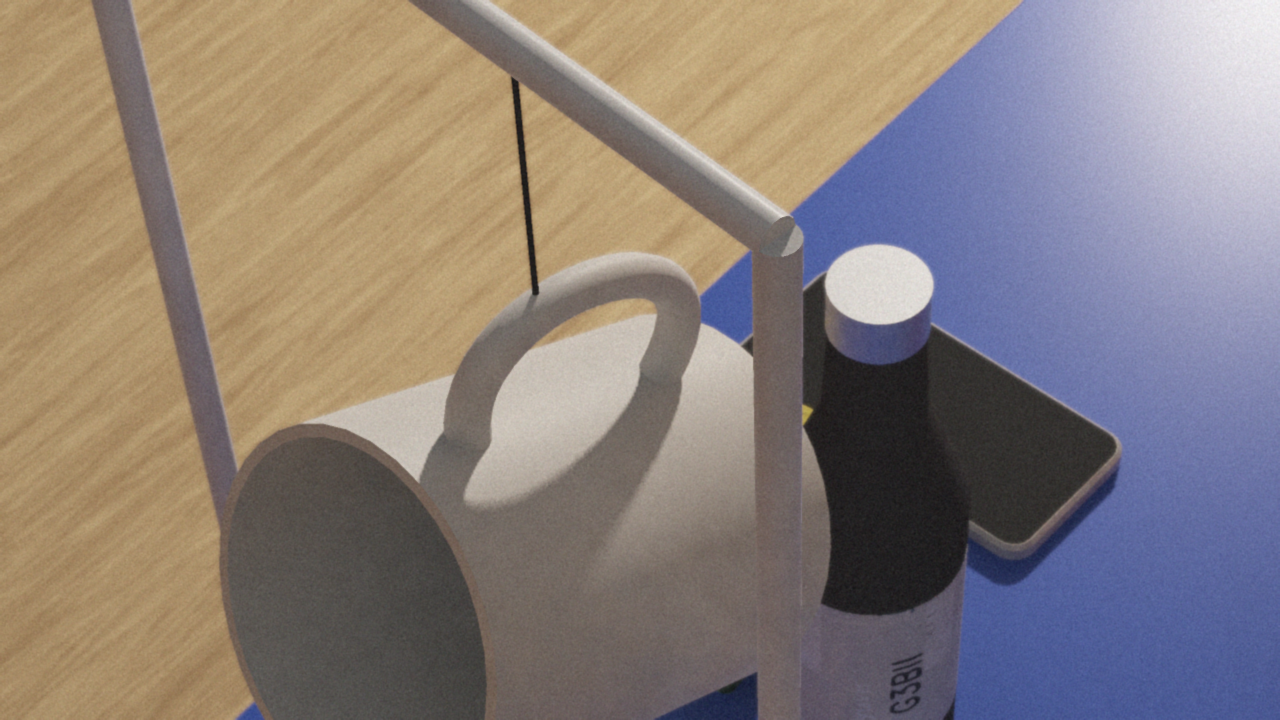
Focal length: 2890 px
<question>In the actual world, the mug at x=536, y=520 is how far from the bottle at x=885, y=504, in mm? Digits only.</question>
<answer>270</answer>
<question>What's the distance from my viewpoint to the mug at x=536, y=520, in mm? Digits only.</question>
<answer>595</answer>
<question>Calculate the distance from the surface at x=970, y=534 to the surface at x=829, y=115. Use mm. Digits only.</question>
<answer>1417</answer>
<question>Which sits closer to the camera, the bottle at x=885, y=504 or the surface at x=1270, y=79, in this frame?</question>
<answer>bottle at x=885, y=504</answer>
<question>What's the distance to the surface at x=276, y=693 from the camera position, in mm? Digits only.</question>
<answer>644</answer>
